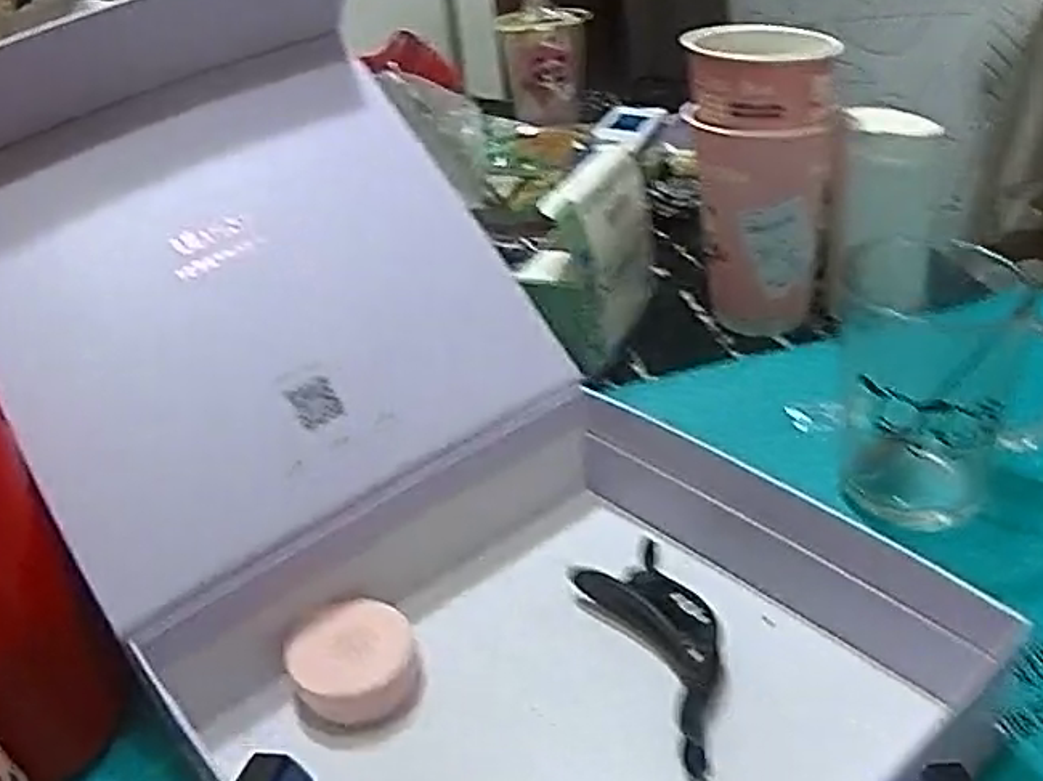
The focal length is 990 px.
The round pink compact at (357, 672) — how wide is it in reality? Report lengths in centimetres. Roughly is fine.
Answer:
~5 centimetres
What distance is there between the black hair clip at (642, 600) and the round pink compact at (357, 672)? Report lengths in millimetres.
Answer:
~111 millimetres
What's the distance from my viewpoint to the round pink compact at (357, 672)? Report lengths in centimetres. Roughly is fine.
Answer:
~35 centimetres
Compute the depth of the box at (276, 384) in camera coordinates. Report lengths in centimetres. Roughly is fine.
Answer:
~37 centimetres
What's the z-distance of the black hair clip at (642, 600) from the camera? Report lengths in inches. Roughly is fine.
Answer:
~15 inches
